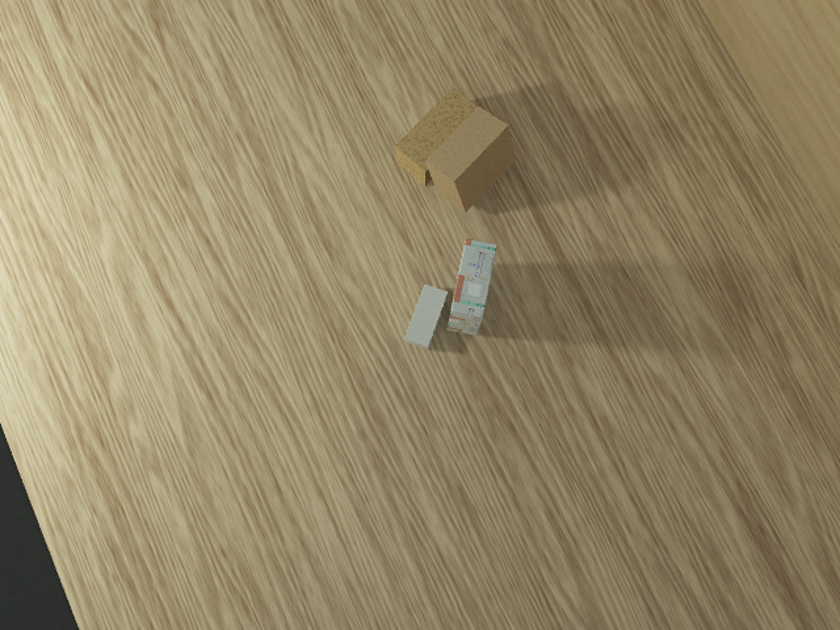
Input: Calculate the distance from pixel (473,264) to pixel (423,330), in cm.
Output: 12
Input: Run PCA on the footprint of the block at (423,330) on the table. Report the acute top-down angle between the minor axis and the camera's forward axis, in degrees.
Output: 71
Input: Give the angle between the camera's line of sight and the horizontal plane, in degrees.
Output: 79
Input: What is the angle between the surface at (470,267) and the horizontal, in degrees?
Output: 0
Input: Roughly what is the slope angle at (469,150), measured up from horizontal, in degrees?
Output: 19
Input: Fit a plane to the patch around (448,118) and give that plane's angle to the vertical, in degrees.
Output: 90
